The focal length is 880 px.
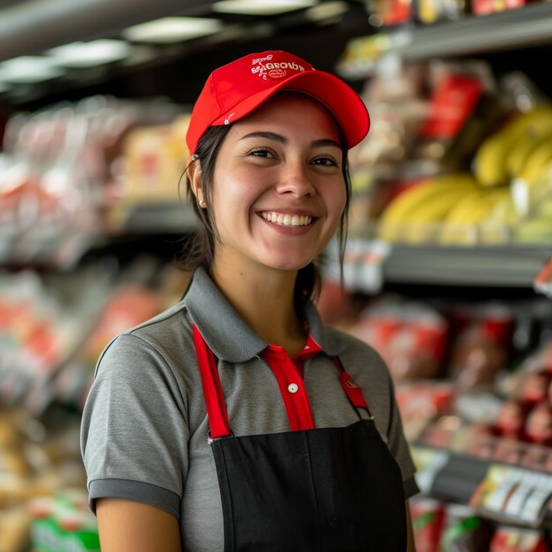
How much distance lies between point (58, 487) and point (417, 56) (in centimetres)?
183

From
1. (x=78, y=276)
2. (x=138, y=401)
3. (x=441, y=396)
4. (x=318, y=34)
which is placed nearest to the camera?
(x=138, y=401)

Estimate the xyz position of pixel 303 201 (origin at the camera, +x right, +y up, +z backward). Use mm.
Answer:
(40, 107, -1276)

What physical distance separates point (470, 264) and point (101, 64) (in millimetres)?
2039

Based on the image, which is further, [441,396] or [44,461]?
[44,461]

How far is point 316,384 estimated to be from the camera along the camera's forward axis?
134 centimetres

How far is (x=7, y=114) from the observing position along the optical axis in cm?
407

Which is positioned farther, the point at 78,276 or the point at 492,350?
the point at 78,276

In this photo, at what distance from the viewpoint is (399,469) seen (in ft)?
4.47

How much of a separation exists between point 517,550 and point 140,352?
106 cm

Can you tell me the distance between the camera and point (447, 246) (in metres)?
2.01

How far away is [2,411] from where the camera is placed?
11.3ft

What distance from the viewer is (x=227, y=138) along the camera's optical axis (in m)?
1.28

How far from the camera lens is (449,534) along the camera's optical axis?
1.95m

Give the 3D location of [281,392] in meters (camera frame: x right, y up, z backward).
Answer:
(0.01, -0.17, -1.28)

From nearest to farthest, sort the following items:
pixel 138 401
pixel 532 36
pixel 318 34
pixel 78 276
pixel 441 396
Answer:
pixel 138 401 < pixel 532 36 < pixel 441 396 < pixel 318 34 < pixel 78 276

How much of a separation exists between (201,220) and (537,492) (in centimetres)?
88

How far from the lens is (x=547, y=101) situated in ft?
7.73

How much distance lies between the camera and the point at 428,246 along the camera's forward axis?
6.73ft

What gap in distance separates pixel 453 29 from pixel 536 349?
92cm

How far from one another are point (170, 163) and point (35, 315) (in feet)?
3.22

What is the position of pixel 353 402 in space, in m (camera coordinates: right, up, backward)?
(0.12, -0.20, -1.36)
